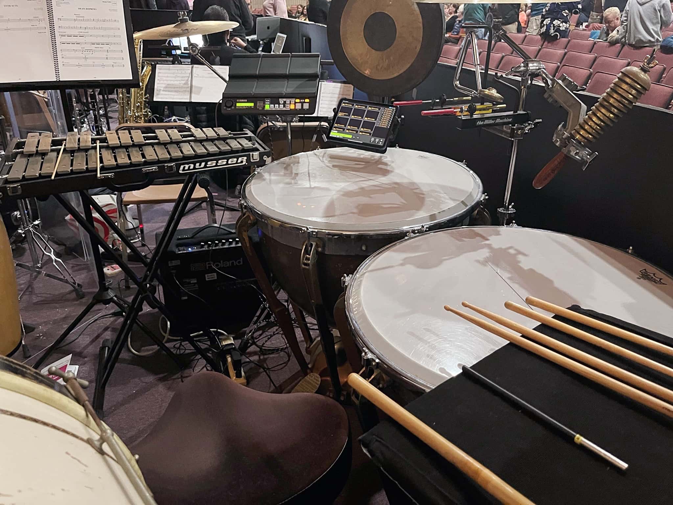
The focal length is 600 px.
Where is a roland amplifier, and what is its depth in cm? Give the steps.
Pixel: (209, 280)
Opposite edges: (201, 228), (217, 327)
Size in pixels = sqrt((217 - 201)**2 + (327 - 228)**2) = 100 px
True size ~ 42.4 cm
Distance from the camera = focal length * true size / size in pixels = 600 * 42.4 / 100 = 254.4 cm
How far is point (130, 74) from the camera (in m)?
2.051
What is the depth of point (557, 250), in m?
1.652
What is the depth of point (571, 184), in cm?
206.7
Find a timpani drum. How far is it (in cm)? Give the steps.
Pixel: (351, 210)
Opposite edges: (260, 232), (478, 178)
Size in pixels = sqrt((478 - 260)**2 + (232 - 178)**2) = 225 px
True size ~ 72.0 cm
Distance from the camera = focal length * true size / size in pixels = 600 * 72.0 / 225 = 192.0 cm
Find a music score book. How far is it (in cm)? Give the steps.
Pixel: (188, 83)
Opposite edges: (154, 83), (226, 83)
Size in pixels = 226 - 154 = 72 px
True size ~ 36.9 cm
Distance from the camera = focal length * true size / size in pixels = 600 * 36.9 / 72 = 307.5 cm
